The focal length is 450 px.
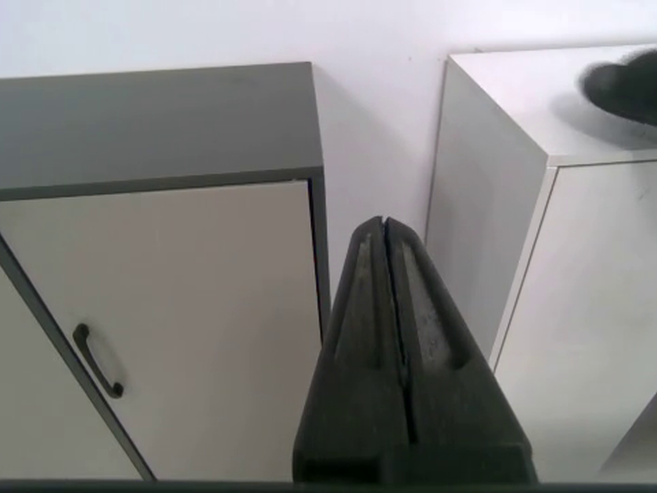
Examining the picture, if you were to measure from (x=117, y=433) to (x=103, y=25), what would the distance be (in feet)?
1.341

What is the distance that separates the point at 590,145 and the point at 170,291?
0.331 meters

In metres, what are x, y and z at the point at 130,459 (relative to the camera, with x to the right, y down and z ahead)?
(-0.216, 0.233, 0.491)

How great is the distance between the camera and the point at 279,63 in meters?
0.477

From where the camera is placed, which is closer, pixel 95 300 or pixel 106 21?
pixel 95 300

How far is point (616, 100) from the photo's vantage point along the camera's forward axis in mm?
307

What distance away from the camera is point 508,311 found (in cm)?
39.1

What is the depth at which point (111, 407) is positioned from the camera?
17.12 inches

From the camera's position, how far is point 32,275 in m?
0.336

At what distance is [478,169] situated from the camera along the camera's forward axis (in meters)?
0.423

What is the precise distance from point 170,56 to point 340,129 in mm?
195

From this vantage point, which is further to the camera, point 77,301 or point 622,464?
point 622,464

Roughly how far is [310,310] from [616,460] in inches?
23.55

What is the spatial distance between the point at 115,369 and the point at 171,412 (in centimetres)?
8.0

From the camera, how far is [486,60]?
46.1cm

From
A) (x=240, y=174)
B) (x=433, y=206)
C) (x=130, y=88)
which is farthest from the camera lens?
(x=433, y=206)

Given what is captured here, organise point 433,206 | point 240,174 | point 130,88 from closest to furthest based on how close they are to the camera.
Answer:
point 240,174, point 130,88, point 433,206

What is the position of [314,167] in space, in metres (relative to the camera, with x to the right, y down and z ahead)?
(-0.009, -0.053, 0.302)

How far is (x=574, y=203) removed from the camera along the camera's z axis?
32.5cm

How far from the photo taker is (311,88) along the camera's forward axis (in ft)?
1.359

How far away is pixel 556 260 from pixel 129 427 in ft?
1.435

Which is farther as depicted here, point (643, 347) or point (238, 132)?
point (643, 347)

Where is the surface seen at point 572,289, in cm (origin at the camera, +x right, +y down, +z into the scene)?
(21.5, 3.8, 38.1)
